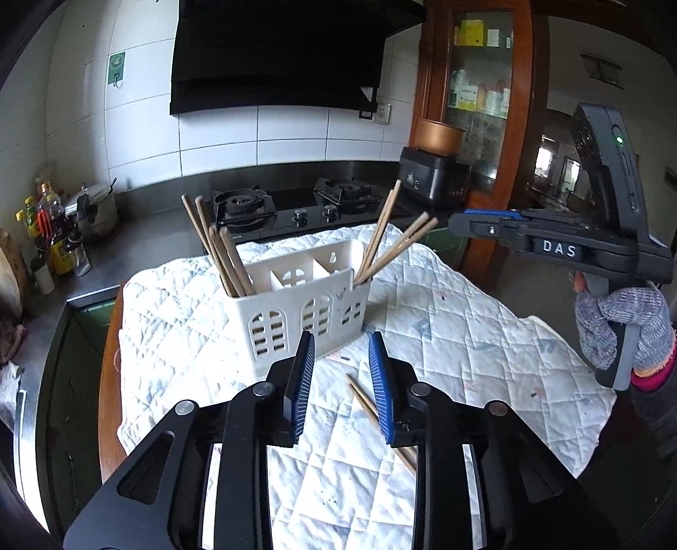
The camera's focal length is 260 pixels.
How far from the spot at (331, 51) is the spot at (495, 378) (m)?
About 1.197 m, straight-line.
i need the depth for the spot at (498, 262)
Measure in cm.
Close to 119.7 cm.
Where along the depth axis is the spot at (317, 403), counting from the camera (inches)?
Approximately 11.8 in.
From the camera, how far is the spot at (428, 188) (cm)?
101.1 cm.
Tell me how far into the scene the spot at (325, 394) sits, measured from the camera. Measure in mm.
Looks like 313 mm.
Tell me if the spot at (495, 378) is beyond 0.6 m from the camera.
No
